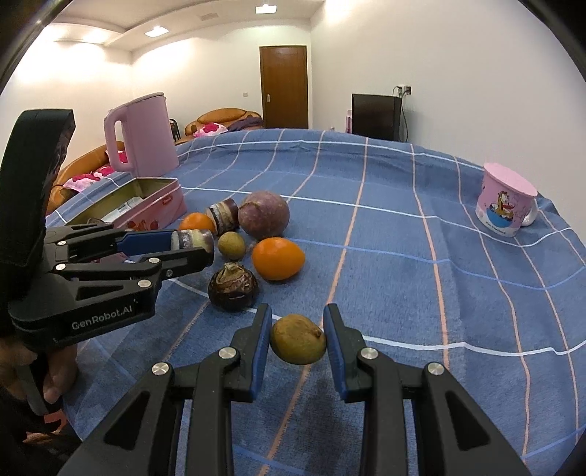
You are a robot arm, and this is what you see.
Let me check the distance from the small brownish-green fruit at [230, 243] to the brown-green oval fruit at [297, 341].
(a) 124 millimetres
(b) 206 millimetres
a
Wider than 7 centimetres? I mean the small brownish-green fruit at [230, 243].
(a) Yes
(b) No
b
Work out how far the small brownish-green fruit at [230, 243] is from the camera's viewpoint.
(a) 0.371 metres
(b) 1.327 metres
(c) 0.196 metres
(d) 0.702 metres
c
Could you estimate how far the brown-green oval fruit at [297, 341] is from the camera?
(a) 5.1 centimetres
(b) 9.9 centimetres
b
